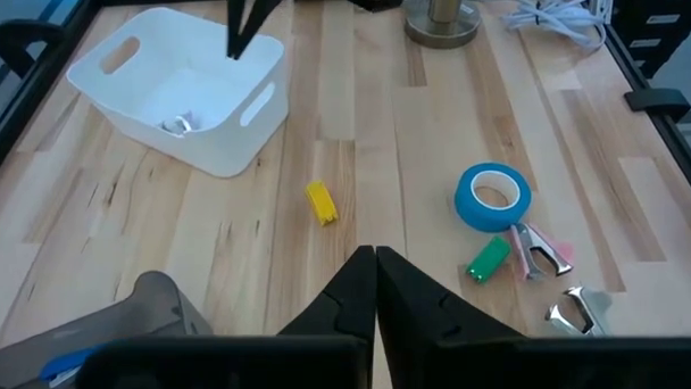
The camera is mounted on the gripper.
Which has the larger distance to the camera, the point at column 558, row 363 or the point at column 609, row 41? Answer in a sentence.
The point at column 609, row 41 is the farther one.
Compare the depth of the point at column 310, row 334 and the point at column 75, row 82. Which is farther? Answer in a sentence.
The more distant is the point at column 75, row 82.
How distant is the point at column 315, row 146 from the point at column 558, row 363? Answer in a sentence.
It's about 38 centimeters.
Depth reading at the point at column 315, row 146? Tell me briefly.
40 centimeters.
